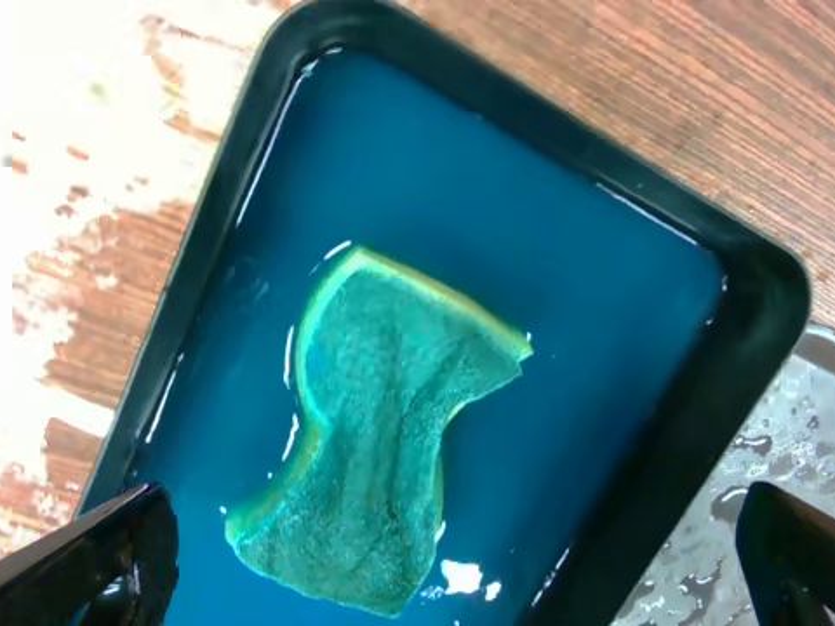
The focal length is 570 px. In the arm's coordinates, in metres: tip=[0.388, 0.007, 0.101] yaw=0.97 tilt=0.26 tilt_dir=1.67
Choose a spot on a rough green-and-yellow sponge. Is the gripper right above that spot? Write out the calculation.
Rough green-and-yellow sponge: at (406, 353)
Where the gripper would land: (402, 352)
Gap right in the picture ≈ 0.001 m
Gap up in the picture ≈ 0.000 m
Picture right, in the arm's axes = (cos(yaw), sin(yaw)) = (cos(0.97), sin(0.97)) = (0.565, 0.825)
Picture up, in the arm's axes = (-sin(yaw), cos(yaw)) = (-0.825, 0.565)
Move = gap right × picture right + gap up × picture up = 0.001 × (0.565, 0.825) + 0.000 × (-0.825, 0.565) = (0.001, 0.001) m
Target = tip + move = (0.388, 0.007) + (0.001, 0.001) = (0.389, 0.008) m
Distance to move = √(0.001² + 0.001²) = 0.001 m
Lined up (within 0.02 m)? 0.001 < 0.02, so yes
